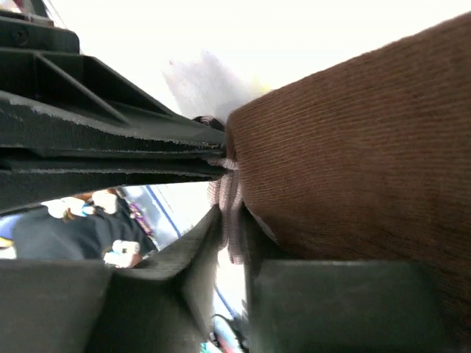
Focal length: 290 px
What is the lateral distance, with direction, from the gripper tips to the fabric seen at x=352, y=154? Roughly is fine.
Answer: Estimate: 3 cm to the right.
